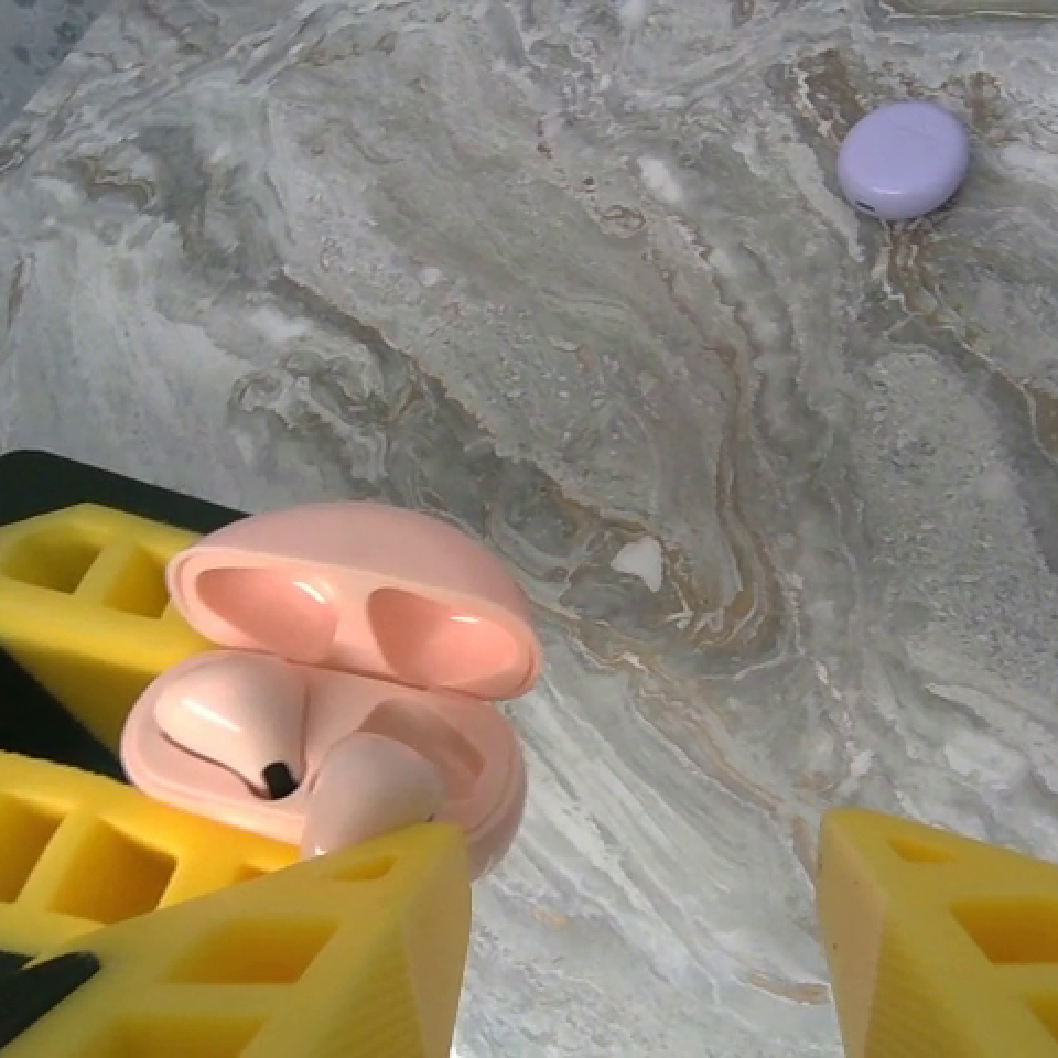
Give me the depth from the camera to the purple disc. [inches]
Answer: 13.1
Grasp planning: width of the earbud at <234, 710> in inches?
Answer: 0.6
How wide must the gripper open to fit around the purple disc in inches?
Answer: 1.9
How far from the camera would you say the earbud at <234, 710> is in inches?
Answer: 3.9
